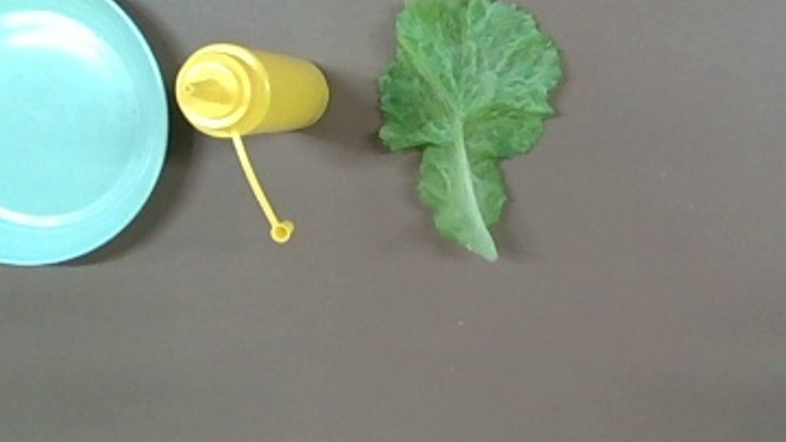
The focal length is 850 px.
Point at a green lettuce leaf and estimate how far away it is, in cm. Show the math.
Location: (467, 94)
Opposite edges: (422, 201), (500, 0)
Span in the image = √((500 − 422)² + (201 − 0)²) = 216 px
Real span ≈ 14.0 cm
Distance = focal length × real span ÷ span in the image = 850 × 14.0 ÷ 216 = 55.1 cm
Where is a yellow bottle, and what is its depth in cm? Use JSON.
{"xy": [253, 90], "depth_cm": 41.9}
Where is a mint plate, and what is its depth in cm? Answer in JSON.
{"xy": [16, 109], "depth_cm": 56.1}
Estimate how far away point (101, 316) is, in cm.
58.6
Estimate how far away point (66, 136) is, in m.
0.563
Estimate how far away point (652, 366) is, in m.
0.586
